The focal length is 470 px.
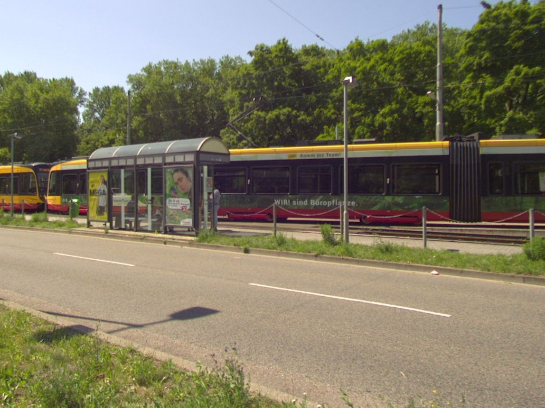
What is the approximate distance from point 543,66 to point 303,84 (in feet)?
64.9

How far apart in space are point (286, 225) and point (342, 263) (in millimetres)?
9849

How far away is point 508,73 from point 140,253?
33.6 meters

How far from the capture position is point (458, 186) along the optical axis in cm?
1903

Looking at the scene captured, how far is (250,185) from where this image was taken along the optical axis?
21.4 m

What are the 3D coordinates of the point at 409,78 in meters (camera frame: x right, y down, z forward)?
(11.33, -10.29, 41.13)

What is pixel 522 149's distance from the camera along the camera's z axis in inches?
736

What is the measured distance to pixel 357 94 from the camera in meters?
43.4

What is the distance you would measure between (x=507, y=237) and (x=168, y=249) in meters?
11.3

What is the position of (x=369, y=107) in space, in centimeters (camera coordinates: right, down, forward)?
(766, -763, 3937)

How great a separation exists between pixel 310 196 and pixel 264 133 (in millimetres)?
25979

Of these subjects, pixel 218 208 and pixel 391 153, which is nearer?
pixel 218 208

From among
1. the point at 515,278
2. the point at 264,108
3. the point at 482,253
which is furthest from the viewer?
the point at 264,108

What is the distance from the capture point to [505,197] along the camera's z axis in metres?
18.7

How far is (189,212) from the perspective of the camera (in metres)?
14.1

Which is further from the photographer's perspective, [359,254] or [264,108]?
[264,108]

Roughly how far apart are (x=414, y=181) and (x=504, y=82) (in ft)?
72.8

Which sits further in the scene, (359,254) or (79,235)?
(79,235)

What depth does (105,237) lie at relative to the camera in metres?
15.4

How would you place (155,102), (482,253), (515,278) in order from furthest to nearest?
1. (155,102)
2. (482,253)
3. (515,278)

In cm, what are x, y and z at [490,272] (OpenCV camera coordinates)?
(389, 119, 924)

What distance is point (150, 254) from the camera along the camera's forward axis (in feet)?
38.0

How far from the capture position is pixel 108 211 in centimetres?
1625
